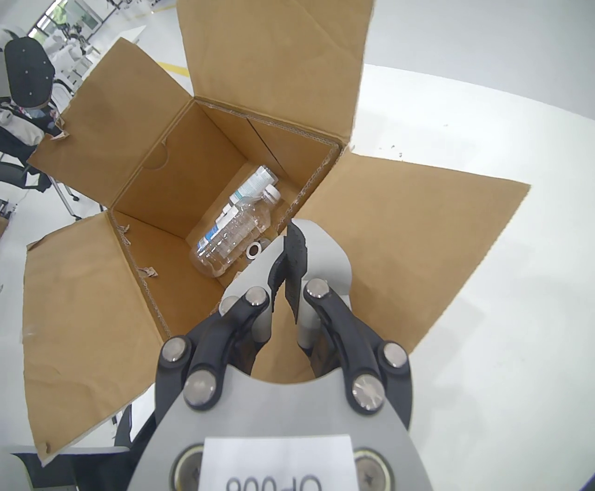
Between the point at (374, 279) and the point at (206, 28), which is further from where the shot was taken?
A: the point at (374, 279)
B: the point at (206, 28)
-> B
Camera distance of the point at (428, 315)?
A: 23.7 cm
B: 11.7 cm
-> B
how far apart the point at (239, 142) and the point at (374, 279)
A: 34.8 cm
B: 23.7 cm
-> A
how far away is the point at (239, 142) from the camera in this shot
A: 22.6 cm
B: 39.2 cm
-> B
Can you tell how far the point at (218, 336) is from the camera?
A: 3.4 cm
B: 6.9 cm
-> B
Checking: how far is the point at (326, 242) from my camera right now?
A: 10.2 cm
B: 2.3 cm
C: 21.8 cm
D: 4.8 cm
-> A
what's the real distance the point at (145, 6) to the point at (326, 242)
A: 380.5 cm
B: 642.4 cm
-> B
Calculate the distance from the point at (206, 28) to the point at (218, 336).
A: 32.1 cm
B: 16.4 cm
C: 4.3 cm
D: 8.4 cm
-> A
